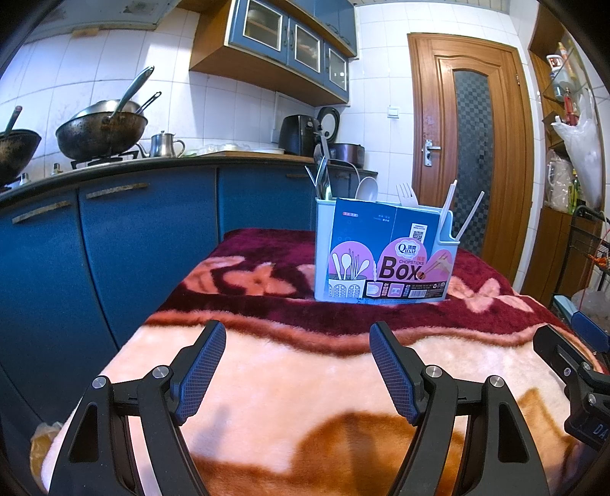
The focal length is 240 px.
How far does the camera sit from the surface at (417, 350) in metres? Format: JSON
Answer:
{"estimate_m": 0.187}
Along the viewing direction, how far away is the white fork seen at (406, 193) in metres? Format: JSON
Answer:
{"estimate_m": 0.291}
From this vantage point, how far off is the light blue utensil holder seen at (385, 252) in metres? Format: JSON
Answer:
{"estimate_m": 0.246}
Is the white spoon seen at (367, 189) nearer than 0.4 m to the camera or not? Format: JSON
Answer:
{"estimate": true}
distance from camera to the blanket-covered table seen at (297, 382) in metres? Format: JSON
Answer:
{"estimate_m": 0.161}
